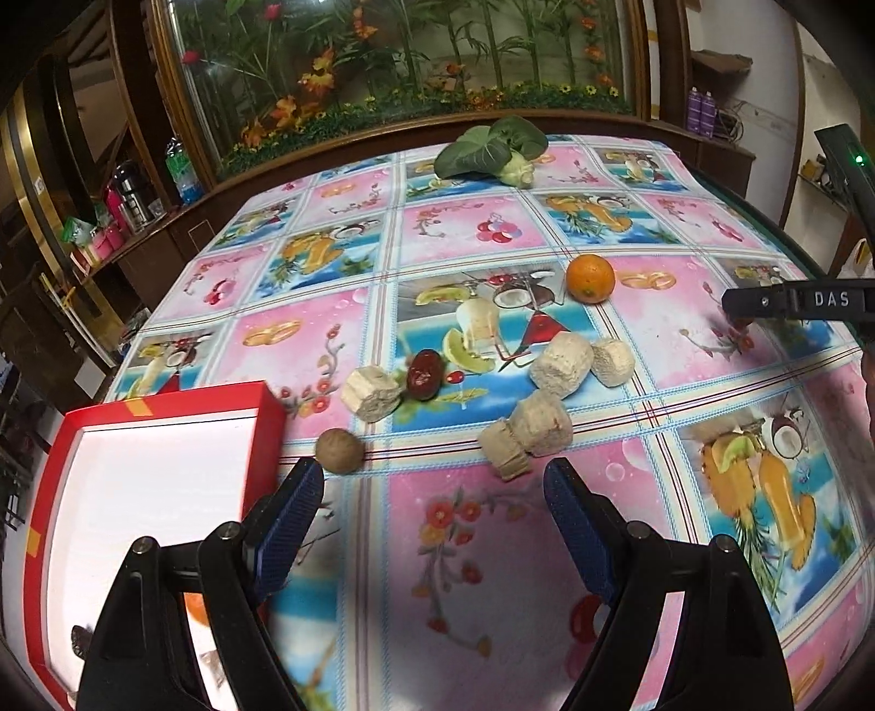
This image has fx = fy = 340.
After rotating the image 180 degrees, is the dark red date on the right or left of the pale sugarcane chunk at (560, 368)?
right
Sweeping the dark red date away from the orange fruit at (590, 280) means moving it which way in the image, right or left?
left
